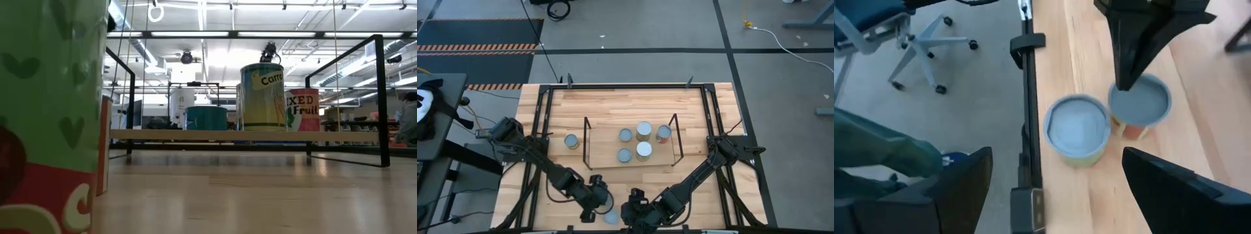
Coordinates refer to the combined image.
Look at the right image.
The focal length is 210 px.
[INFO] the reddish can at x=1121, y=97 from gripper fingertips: 15.1 centimeters
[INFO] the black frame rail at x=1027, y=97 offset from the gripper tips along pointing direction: 21.6 centimeters
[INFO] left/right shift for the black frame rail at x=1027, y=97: left: 3.0 centimeters
